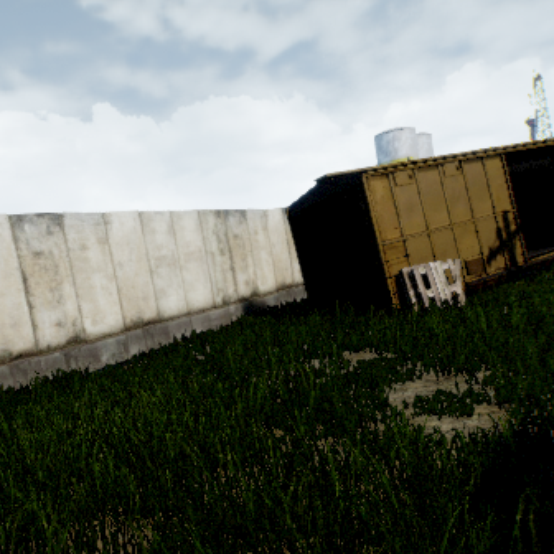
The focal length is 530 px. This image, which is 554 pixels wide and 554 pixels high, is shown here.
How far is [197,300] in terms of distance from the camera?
15215mm

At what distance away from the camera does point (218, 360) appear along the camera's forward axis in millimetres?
10079

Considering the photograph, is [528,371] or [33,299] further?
[33,299]

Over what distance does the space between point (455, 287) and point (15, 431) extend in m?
10.1

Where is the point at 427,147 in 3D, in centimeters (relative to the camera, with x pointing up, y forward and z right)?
(1387, 5986, 1622)

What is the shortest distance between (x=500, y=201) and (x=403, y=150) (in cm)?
4162

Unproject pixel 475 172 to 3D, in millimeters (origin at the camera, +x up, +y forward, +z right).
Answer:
(2703, 14522, 5183)

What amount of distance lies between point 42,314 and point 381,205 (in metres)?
8.00

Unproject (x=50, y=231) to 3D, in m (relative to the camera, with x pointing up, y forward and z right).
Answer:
(0.97, 11.35, -4.99)

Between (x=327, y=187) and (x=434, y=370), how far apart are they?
731 centimetres

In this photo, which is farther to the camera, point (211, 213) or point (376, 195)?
point (211, 213)

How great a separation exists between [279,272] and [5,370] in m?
10.9

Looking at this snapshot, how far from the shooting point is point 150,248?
13.9m

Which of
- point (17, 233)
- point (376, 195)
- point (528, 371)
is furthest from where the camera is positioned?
point (376, 195)

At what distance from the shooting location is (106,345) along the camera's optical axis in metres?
12.2

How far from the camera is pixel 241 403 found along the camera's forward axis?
619 cm

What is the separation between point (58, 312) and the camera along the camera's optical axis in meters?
11.2

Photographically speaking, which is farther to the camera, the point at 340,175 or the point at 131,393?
the point at 340,175

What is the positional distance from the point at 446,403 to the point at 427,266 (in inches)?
264

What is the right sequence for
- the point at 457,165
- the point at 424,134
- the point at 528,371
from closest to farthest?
the point at 528,371, the point at 457,165, the point at 424,134

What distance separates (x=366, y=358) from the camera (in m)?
9.38

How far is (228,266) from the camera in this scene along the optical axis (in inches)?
658

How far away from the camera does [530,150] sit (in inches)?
753
